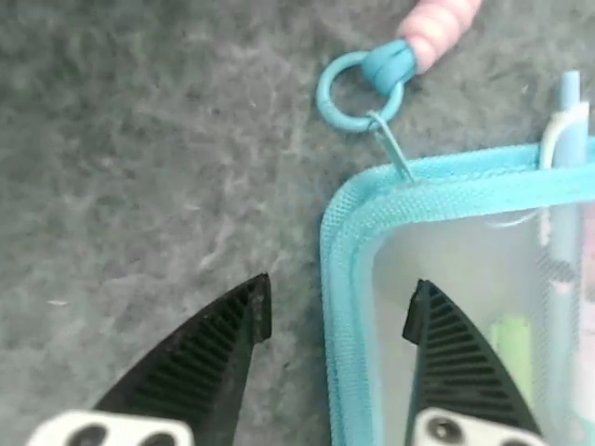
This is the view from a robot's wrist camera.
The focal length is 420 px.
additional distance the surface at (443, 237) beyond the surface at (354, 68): 0.9 in
